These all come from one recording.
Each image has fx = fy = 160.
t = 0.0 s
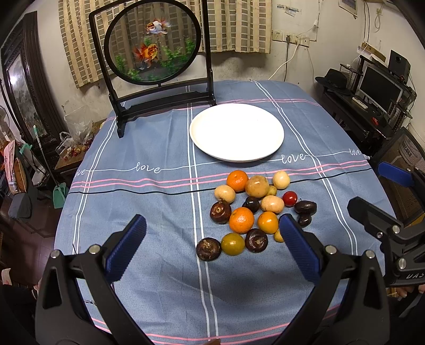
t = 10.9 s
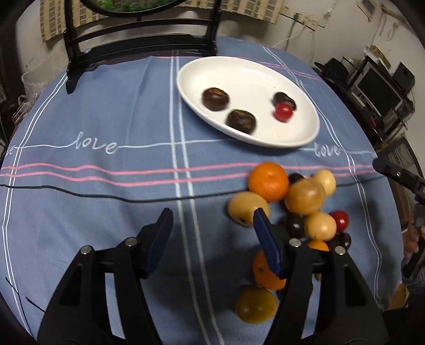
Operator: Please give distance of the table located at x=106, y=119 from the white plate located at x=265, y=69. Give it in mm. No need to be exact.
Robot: Roughly 337 mm.
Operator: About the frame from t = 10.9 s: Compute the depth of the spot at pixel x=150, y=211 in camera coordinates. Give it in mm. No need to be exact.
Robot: Roughly 153 mm.
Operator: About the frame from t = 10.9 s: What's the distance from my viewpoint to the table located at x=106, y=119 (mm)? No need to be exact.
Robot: Roughly 196 mm.
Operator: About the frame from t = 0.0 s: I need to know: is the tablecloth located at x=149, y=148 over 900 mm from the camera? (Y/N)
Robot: N.
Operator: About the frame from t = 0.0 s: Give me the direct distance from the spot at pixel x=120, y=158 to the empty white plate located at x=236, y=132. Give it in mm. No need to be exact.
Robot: Roughly 344 mm.
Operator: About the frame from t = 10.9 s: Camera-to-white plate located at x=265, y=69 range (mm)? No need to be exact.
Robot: Roughly 308 mm.
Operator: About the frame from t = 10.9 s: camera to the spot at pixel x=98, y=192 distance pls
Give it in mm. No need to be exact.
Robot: Roughly 145 mm.
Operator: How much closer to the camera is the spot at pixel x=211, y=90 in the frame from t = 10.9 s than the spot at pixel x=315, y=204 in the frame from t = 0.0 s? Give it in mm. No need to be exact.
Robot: 42 mm.
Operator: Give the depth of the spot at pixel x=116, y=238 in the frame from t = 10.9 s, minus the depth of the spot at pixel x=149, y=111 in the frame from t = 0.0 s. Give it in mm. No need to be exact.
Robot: -407 mm.
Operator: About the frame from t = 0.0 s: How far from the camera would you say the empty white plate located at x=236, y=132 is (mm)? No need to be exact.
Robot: Roughly 456 mm.
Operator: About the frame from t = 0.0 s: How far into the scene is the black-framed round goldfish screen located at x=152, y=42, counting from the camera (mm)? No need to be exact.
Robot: Roughly 358 mm.
